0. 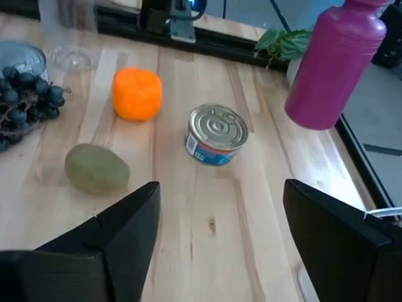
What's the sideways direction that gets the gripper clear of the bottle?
left
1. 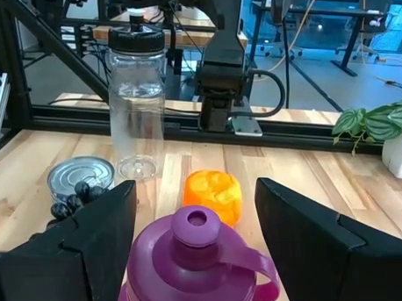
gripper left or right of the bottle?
right
